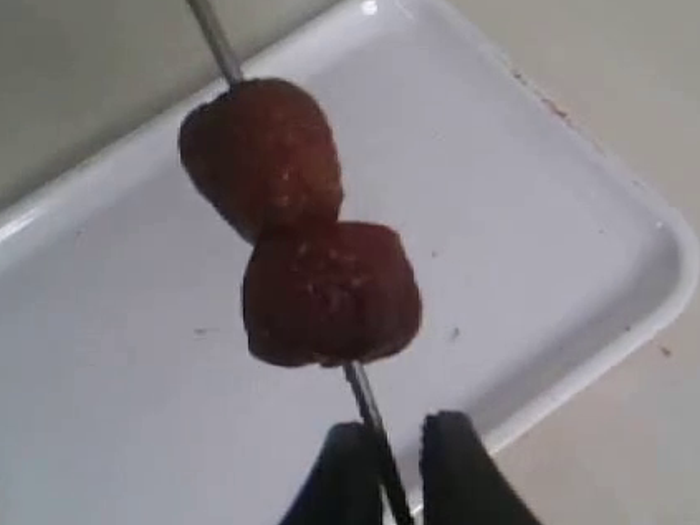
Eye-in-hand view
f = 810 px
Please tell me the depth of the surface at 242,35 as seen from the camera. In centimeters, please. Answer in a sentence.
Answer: Relative to the camera, the surface at 242,35 sits at a depth of 36.6 cm.
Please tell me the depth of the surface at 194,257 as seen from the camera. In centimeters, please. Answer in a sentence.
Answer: Relative to the camera, the surface at 194,257 sits at a depth of 31.6 cm.
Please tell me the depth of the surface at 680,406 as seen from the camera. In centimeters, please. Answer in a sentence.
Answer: Relative to the camera, the surface at 680,406 sits at a depth of 25.4 cm.
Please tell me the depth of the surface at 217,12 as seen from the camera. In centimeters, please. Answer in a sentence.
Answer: Relative to the camera, the surface at 217,12 sits at a depth of 37.6 cm.
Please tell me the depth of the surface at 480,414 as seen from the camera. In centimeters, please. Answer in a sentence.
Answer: Relative to the camera, the surface at 480,414 sits at a depth of 26.4 cm.
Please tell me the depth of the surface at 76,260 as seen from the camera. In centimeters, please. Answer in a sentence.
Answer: Relative to the camera, the surface at 76,260 sits at a depth of 32.8 cm.
